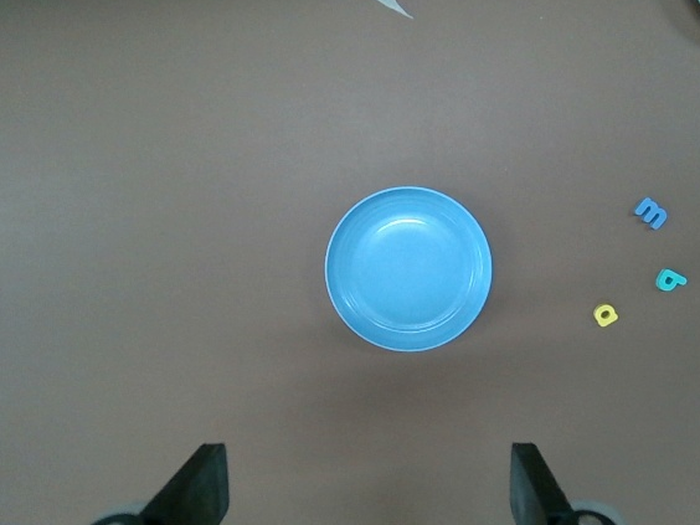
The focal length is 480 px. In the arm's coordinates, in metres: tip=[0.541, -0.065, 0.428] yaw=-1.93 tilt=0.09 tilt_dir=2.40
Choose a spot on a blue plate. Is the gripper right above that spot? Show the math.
Blue plate: pixel (410, 255)
Going straight down, the gripper lands at: (404, 262)
Error right in the image ≈ 0.007 m
Error up in the image ≈ 0.009 m
Image right, in the arm's axes = (cos(yaw), sin(yaw)) = (cos(-1.93), sin(-1.93)) = (-0.352, -0.936)
Image up, in the arm's axes = (-sin(yaw), cos(yaw)) = (0.936, -0.352)
Move = error right × image right + error up × image up = 0.007 × (-0.352, -0.936) + 0.009 × (0.936, -0.352) = (0.006, -0.010) m
Target = tip + move = (0.541, -0.065) + (0.006, -0.010) = (0.547, -0.075) m
Distance to move = √(0.006² + (-0.010)²) = 0.012 m
Lined up (within 0.02 m)? 0.012 < 0.02, so yes
